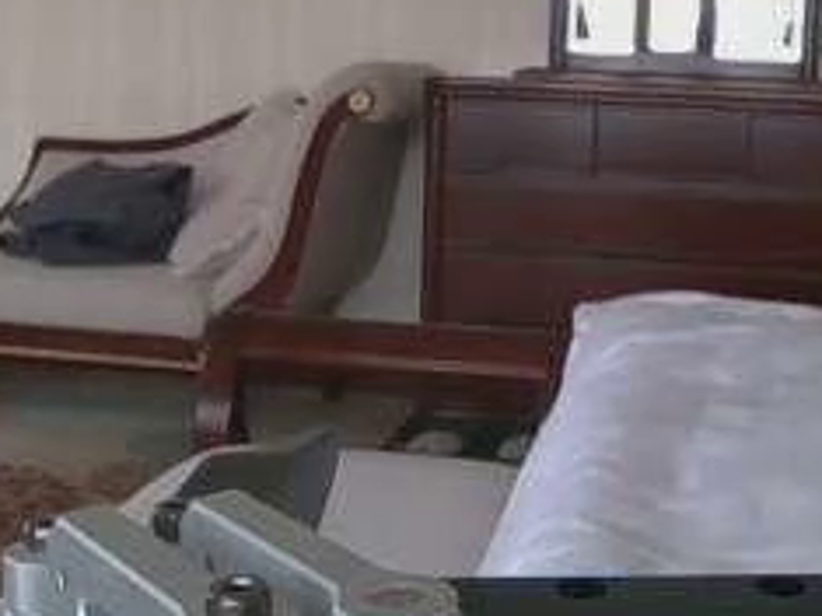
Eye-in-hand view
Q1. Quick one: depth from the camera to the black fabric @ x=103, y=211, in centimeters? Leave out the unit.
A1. 327.2

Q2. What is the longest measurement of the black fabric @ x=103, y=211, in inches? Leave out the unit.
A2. 17.4

